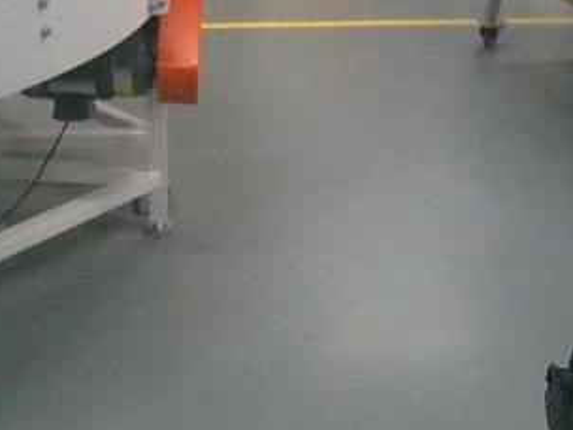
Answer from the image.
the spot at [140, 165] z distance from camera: 1.89m.
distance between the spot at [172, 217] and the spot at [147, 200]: 0.08m.
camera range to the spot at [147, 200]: 1.97m.
